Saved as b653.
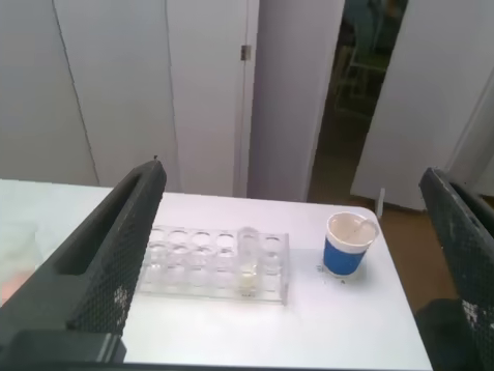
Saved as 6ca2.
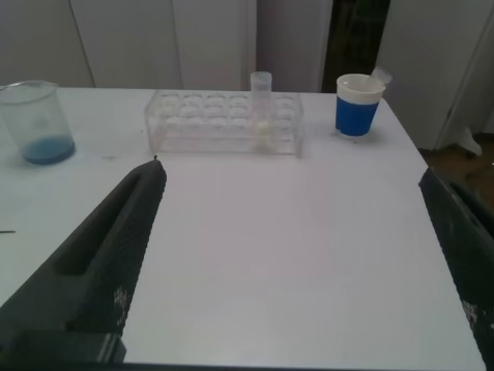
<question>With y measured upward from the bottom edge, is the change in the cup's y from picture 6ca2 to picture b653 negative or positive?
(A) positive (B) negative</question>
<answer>(B)</answer>
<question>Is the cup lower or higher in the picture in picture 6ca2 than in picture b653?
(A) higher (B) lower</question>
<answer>(A)</answer>
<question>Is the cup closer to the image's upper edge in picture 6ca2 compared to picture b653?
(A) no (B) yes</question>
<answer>(B)</answer>
